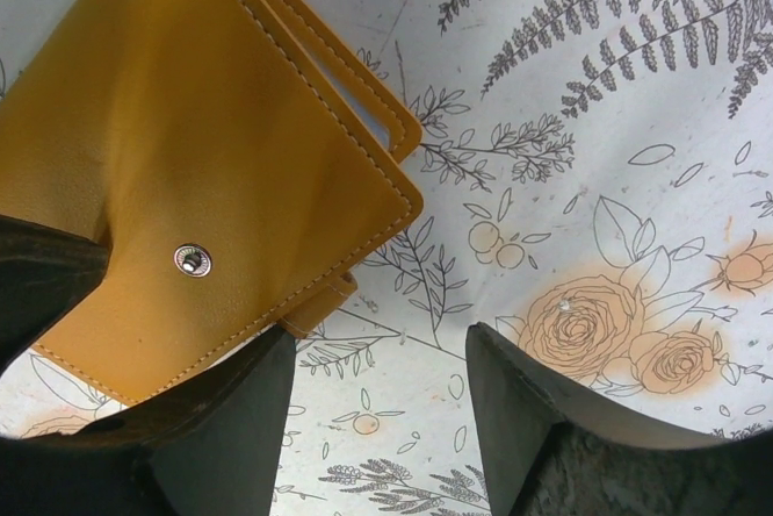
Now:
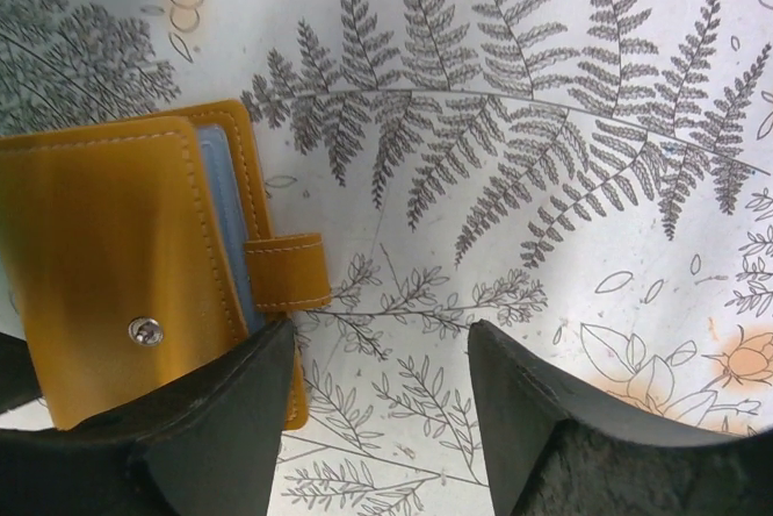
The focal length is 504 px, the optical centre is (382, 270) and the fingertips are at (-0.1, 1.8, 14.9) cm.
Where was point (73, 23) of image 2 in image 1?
out of view
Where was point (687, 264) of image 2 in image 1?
[735, 151]
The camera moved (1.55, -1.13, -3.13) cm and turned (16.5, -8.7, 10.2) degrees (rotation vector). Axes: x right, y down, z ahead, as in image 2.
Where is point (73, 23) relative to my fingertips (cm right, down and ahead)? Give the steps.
Match in image 1: out of view, so can't triangulate
Depth ≈ 14.4 cm
Right of the camera ≈ -8.9 cm
Down from the camera ≈ -7.2 cm
From the fingertips = (right, down, depth) − fingertips = (-8.9, -7.2, 14.4) − (-0.1, 1.8, 14.9) = (-8.8, -9.0, -0.5) cm
If I closed now, would that point be between the fingertips? no
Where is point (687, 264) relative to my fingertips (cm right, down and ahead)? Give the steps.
Match in image 1: (735, 151)
Lens distortion: small
With the camera's turn undone = (735, 151) rotated by (-16.5, 8.7, -10.2) degrees = (825, 220)
Disparity in x = 825 − 687 = 138 px
Pixels from centre = 825 − 382 = 443 px
Depth = (focal length × move right − pixels from centre × move ahead) / disparity = (504 × 1.55 − 443 × (-3.13)) / 138 = (781.2 − (-1386.59)) / 138 = 2167.79 / 138 = 15.7 cm
Right of the camera = (x − centre x) × depth / focal length = (687 − 382) × 15.7 / 504 = 9.5 cm
Down from the camera = (y − centre y) × depth / focal length = (264 − 270) × 15.7 / 504 = -0.2 cm
From the fingertips = (right, down, depth) − fingertips = (9.5, -0.2, 15.7) − (-0.1, 1.8, 14.9) = (9.6, -2.0, 0.8) cm
If I closed now, would that point be between the fingertips? no
